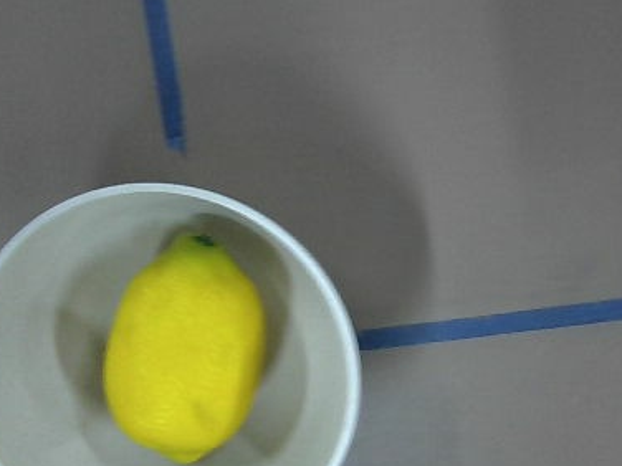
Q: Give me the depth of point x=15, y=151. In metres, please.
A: It's about 0.350 metres away.
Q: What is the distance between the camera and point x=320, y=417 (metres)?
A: 0.315 metres or so.
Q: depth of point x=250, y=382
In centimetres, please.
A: I'd say 30.6 centimetres.
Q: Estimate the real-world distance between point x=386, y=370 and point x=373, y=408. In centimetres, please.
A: roughly 2.0 centimetres
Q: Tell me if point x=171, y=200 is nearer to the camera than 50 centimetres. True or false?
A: True.
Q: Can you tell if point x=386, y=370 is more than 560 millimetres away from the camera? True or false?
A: False.
